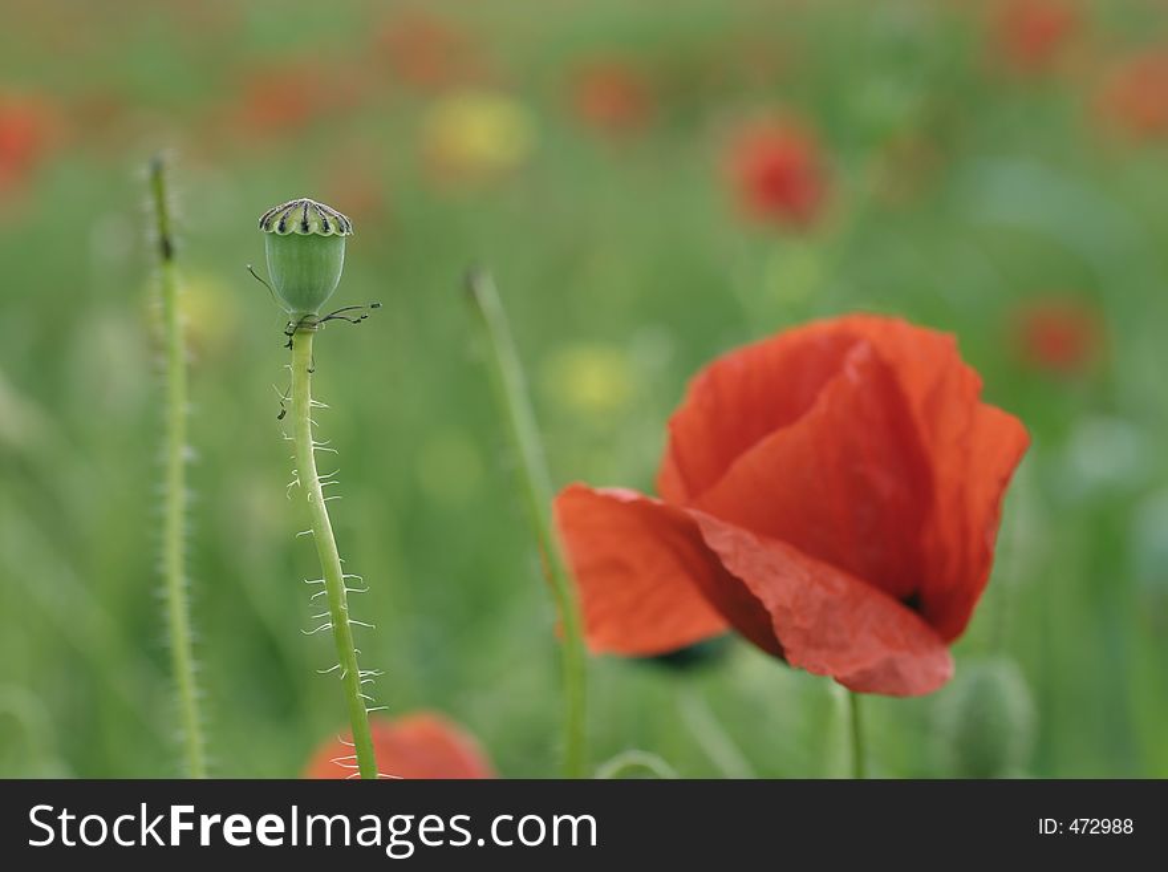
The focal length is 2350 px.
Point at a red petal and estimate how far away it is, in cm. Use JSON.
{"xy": [953, 462], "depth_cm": 31.6}
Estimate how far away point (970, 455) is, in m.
0.313
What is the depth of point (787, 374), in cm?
33.2
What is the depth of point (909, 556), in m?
0.327
